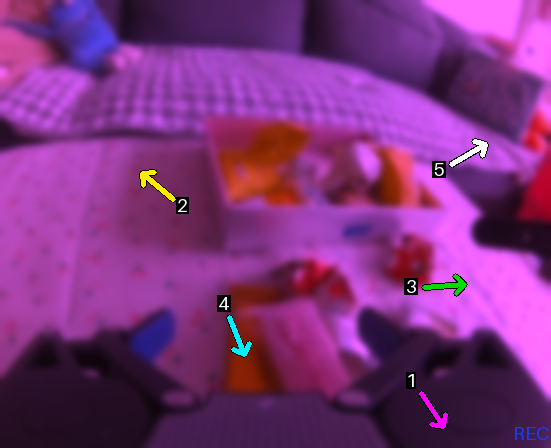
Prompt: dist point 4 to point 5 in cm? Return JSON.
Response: {"answer_cm": 80.7}

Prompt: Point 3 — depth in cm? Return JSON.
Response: {"answer_cm": 28.0}

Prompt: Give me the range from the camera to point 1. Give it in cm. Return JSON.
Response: {"answer_cm": 4.4}

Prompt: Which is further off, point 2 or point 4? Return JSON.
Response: {"answer": "point 2"}

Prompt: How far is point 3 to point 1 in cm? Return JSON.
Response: {"answer_cm": 29.6}

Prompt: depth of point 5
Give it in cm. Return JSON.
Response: {"answer_cm": 64.0}

